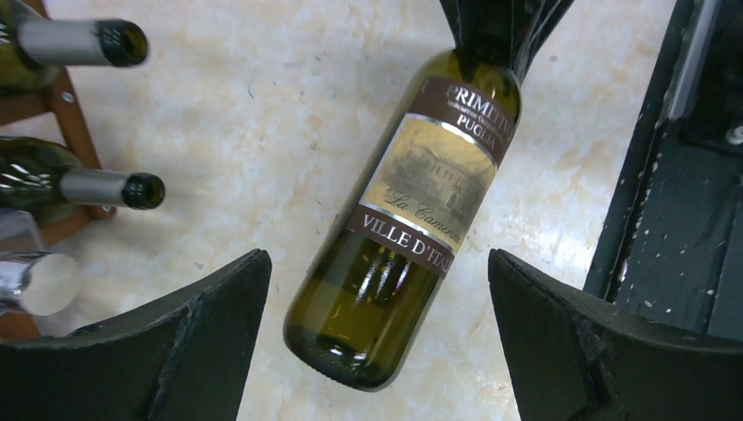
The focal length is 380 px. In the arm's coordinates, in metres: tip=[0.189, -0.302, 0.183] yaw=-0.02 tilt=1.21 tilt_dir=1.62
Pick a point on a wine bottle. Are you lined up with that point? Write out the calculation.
Wine bottle: pixel (380, 267)
Spot straight below the gripper: (393, 277)
Offset right in the picture ~ -0.006 m
Offset up in the picture ~ 0.005 m
Picture right, in the arm's axes = (cos(yaw), sin(yaw)) = (cos(-0.02), sin(-0.02)) = (1.000, -0.020)
Picture up, in the arm's axes = (-sin(yaw), cos(yaw)) = (0.020, 1.000)
Move = offset right * picture right + offset up * picture up = -0.006 * (1.000, -0.020) + 0.005 * (0.020, 1.000) = (-0.006, 0.005) m
New position = tip + move = (0.189, -0.302) + (-0.006, 0.005) = (0.183, -0.297) m
Length of the move = sqrt((-0.006)**2 + 0.005**2) = 0.008 m
Lined up (within 0.02 m)? 0.008 < 0.02, so yes
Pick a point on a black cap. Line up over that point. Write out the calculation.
Black cap: pixel (143, 192)
Spot straight below the gripper: (393, 277)
Offset right in the picture ~ -0.193 m
Offset up in the picture ~ 0.074 m
Picture right, in the arm's axes = (cos(yaw), sin(yaw)) = (cos(-0.02), sin(-0.02)) = (1.000, -0.020)
Picture up, in the arm's axes = (-sin(yaw), cos(yaw)) = (0.020, 1.000)
Move = offset right * picture right + offset up * picture up = -0.193 * (1.000, -0.020) + 0.074 * (0.020, 1.000) = (-0.192, 0.078) m
New position = tip + move = (0.189, -0.302) + (-0.192, 0.078) = (-0.003, -0.224) m
Length of the move = sqrt((-0.192)**2 + 0.078**2) = 0.207 m
Lined up before the move (within 0.02 m)? 0.207 >= 0.02, so no
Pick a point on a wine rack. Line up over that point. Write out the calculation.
Wine rack: pixel (55, 100)
Spot straight below the gripper: (393, 277)
Offset right in the picture ~ -0.285 m
Offset up in the picture ~ 0.158 m
Picture right, in the arm's axes = (cos(yaw), sin(yaw)) = (cos(-0.02), sin(-0.02)) = (1.000, -0.020)
Picture up, in the arm's axes = (-sin(yaw), cos(yaw)) = (0.020, 1.000)
Move = offset right * picture right + offset up * picture up = -0.285 * (1.000, -0.020) + 0.158 * (0.020, 1.000) = (-0.282, 0.164) m
New position = tip + move = (0.189, -0.302) + (-0.282, 0.164) = (-0.093, -0.138) m
Length of the move = sqrt((-0.282)**2 + 0.164**2) = 0.326 m
Lined up before the move (within 0.02 m)? 0.326 >= 0.02, so no
